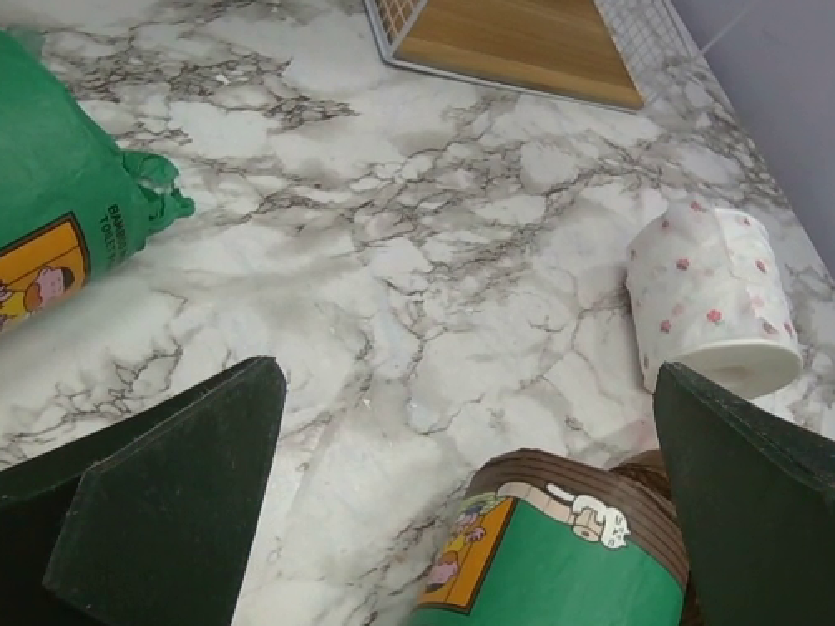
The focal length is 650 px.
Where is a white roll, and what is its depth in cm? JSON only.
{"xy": [709, 304], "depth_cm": 43.8}
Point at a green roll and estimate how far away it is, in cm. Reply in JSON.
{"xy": [555, 583], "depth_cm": 26.5}
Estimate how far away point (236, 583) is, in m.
0.121
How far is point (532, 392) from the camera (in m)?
0.430
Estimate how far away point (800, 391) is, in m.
0.612
